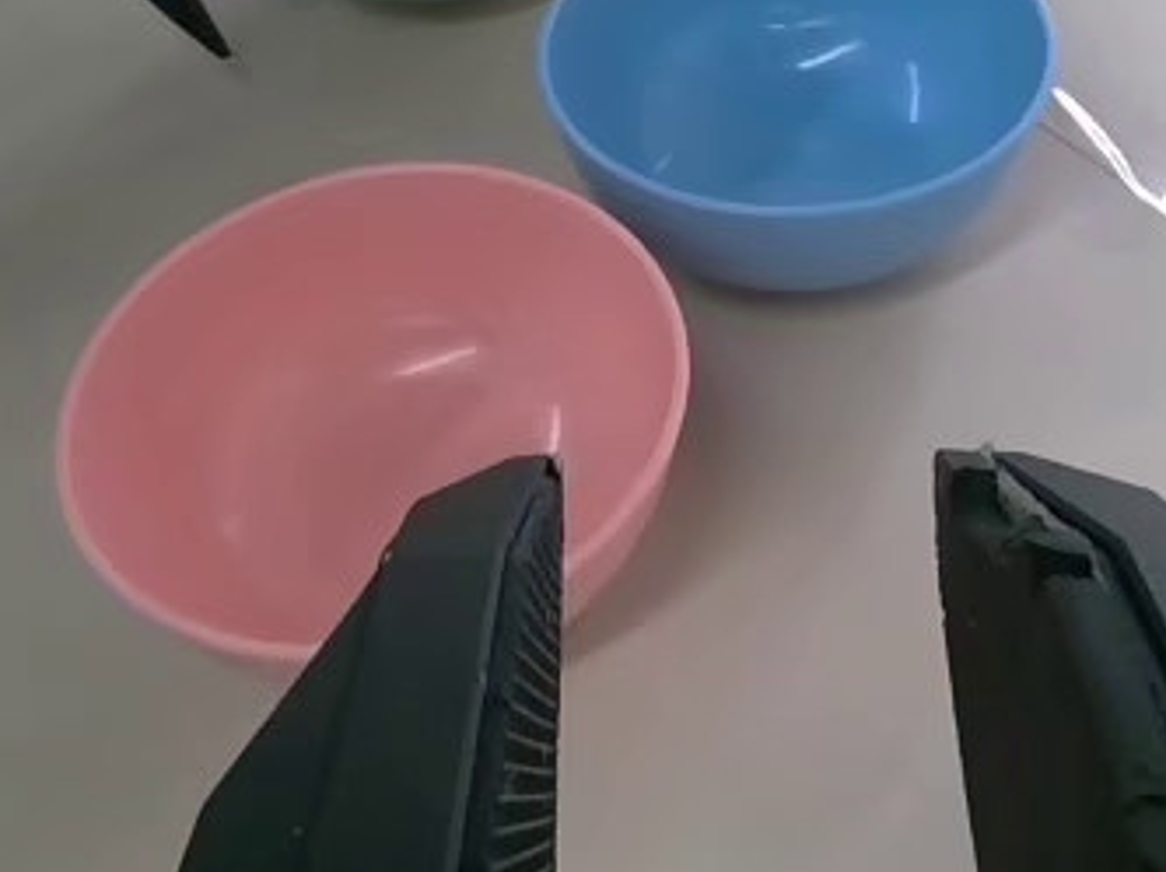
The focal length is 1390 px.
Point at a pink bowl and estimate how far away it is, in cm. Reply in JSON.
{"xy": [383, 330], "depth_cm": 33.5}
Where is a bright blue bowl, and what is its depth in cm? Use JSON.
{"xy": [796, 85], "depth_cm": 40.1}
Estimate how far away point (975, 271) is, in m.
0.371
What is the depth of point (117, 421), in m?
0.286
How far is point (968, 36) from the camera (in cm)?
38.6
